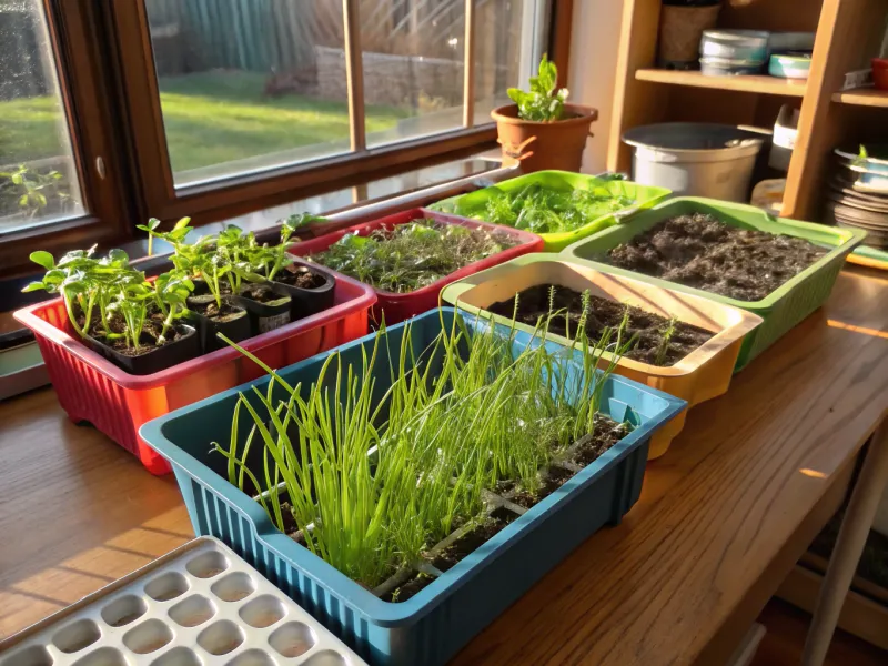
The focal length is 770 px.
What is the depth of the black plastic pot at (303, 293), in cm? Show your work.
Edges: (295, 261), (319, 312)
True size ≈ 7.0 cm
Size in the image = sqrt((319 - 295)^2 + (312 - 261)^2) = 56 px
Depth = focal length * true size / size in the image = 770 * 7.0 / 56 = 96.2 cm
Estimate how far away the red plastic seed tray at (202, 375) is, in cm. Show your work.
Edges: (15, 319), (373, 289)
True size ≈ 39.0 cm
Size in the image = sqrt((373 - 15)^2 + (319 - 289)^2) = 359 px
Depth = focal length * true size / size in the image = 770 * 39.0 / 359 = 83.6 cm
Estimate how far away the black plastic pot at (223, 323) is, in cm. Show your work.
Edges: (203, 294), (223, 347)
True size ≈ 6.4 cm
Size in the image = sqrt((223 - 203)^2 + (347 - 294)^2) = 57 px
Depth = focal length * true size / size in the image = 770 * 6.4 / 57 = 86.5 cm
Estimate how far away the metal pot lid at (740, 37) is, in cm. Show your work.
Edges: (702, 34), (769, 38)
True size ≈ 13.1 cm
Size in the image = sqrt((769 - 702)^2 + (38 - 34)^2) = 67 px
Depth = focal length * true size / size in the image = 770 * 13.1 / 67 = 150.6 cm
